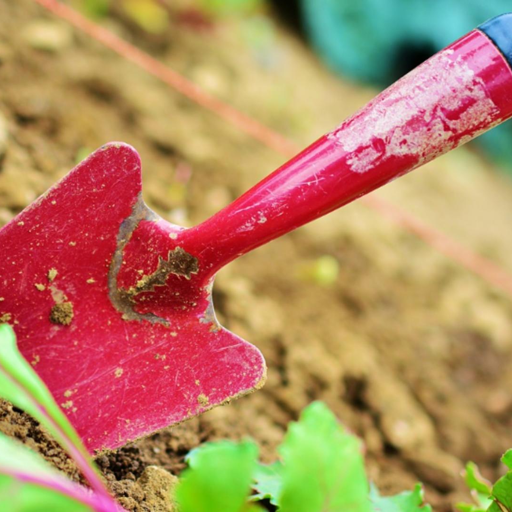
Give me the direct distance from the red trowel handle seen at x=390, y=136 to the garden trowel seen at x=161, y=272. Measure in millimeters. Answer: 92 millimeters
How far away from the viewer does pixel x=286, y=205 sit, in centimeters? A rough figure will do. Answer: 29 centimeters
